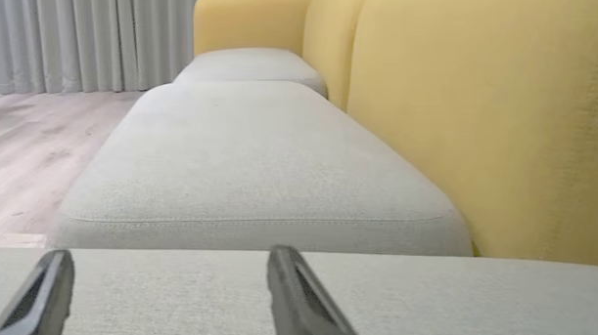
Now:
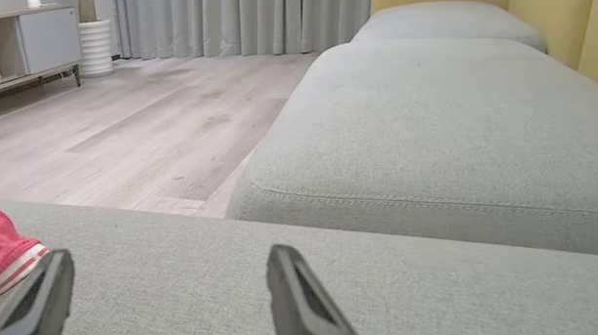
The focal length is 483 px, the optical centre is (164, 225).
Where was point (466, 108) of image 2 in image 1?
[242, 142]
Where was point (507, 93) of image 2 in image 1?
[277, 128]
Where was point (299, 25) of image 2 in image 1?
[135, 65]
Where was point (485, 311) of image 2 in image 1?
[207, 301]
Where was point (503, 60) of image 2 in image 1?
[283, 99]
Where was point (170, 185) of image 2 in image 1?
[9, 220]
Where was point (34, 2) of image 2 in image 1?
out of view
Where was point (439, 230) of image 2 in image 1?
[217, 244]
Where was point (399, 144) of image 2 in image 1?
[186, 173]
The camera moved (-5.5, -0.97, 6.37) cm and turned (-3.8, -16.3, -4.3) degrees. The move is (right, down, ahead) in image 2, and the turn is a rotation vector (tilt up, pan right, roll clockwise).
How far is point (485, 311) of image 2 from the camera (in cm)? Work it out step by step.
Same point in image 1: (207, 301)
Lens distortion: small
With the camera's turn undone = (207, 301) rotated by (3.8, 16.3, 4.3) degrees = (347, 281)
Disparity in x = 347 - 485 = -138 px
Pixels from centre = 347 - 164 = 183 px
Depth = (focal length · move right - pixels from centre · move ahead) / disparity = (483 · (-5.5) - 183 · 6.37) / (-138) = (-2656.5 - 1165.71) / (-138) = -3822.21 / (-138) = 27.7 cm
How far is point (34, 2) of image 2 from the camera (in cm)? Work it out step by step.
Same point in image 1: out of view, so can't triangulate
Depth by eye ≈ 290.1 cm
